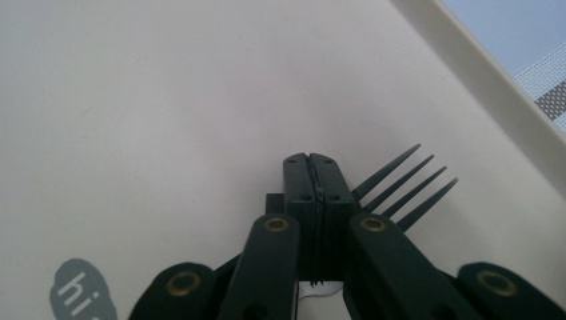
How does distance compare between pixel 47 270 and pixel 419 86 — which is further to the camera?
pixel 419 86

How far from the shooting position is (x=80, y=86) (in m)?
0.128

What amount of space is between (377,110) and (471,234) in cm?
6.3

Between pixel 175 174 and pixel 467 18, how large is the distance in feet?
0.538

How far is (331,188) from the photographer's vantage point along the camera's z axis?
0.082m

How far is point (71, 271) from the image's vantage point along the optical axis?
4.22 inches

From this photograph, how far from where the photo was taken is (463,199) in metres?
0.119

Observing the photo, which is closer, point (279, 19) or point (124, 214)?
point (124, 214)

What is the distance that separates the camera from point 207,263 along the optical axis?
10.9 cm

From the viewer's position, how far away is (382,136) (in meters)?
0.126

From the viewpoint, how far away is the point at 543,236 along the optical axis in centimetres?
11.5

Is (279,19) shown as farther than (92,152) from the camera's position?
Yes

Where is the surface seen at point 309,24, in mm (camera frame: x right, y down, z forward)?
(13, -66, 141)

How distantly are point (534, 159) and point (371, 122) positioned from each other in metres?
0.069

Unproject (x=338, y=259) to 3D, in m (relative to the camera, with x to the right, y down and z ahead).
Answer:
(0.015, 0.027, 0.079)

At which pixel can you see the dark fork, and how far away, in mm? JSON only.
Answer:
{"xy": [401, 183], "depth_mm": 120}

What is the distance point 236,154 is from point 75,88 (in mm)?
78

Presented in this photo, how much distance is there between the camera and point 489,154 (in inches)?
4.90
